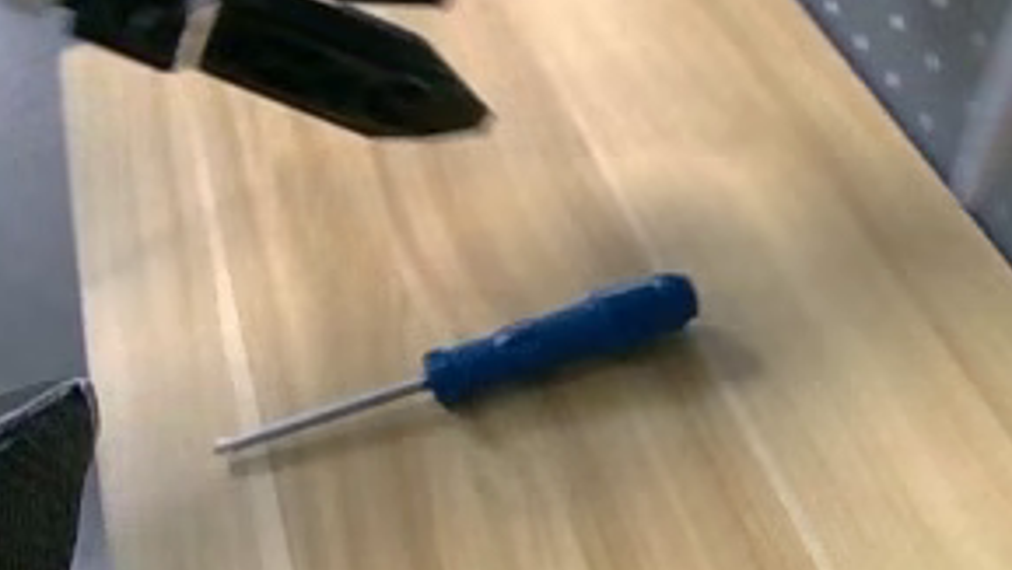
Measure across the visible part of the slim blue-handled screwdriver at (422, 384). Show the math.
True size ≈ 15.5 cm
Endpoints: (220, 452), (695, 294)
Size in the image = √((695 - 220)² + (452 - 294)²) = 501 px
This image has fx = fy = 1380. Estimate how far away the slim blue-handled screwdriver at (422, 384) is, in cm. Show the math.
Depth = focal length · true size / size in the image = 1380 · 15.5 / 501 = 42.7 cm
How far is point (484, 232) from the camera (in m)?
0.477
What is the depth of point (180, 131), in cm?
54.6
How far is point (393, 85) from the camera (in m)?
0.358
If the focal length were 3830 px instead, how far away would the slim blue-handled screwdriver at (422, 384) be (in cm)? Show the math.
Depth = focal length · true size / size in the image = 3830 · 15.5 / 501 = 118.5 cm
